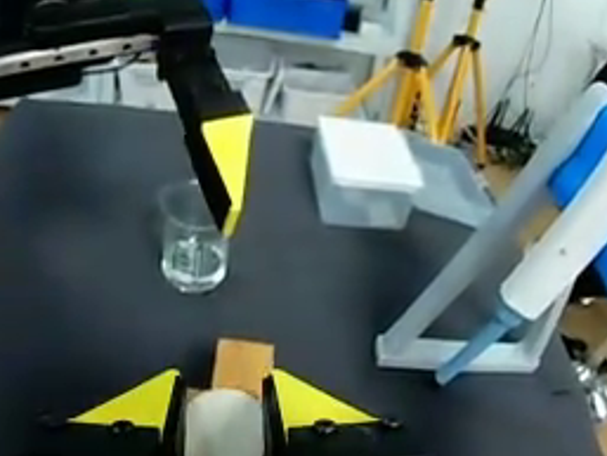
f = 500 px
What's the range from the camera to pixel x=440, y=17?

roughly 215.7 cm

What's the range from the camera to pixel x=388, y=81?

roughly 198.4 cm

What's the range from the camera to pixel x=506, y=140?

roughly 250.5 cm

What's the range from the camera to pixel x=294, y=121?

roughly 202.0 cm

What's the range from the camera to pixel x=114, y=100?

roughly 187.1 cm

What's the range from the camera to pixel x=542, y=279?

roughly 24.5 cm

